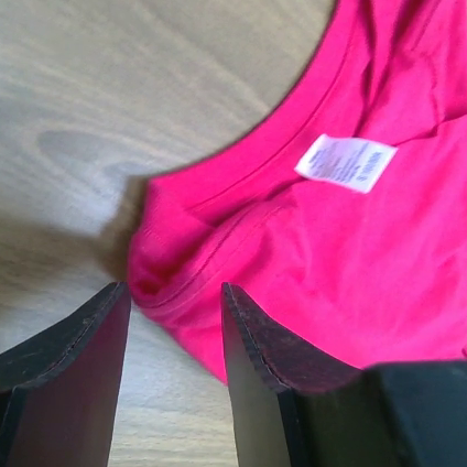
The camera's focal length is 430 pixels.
Q1. Would you say the red cloth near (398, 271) is less than 16 in from the gripper's fingertips? Yes or no?
A1. yes

Q2. Measure the sideways offset of the small white neck label from the jaws. Give it in inches.
A2. Roughly 3.0 in right.

Q3. How far must I push the gripper forward so the fingertips line up with the small white neck label? Give it in inches.
A3. Close to 2.6 in.

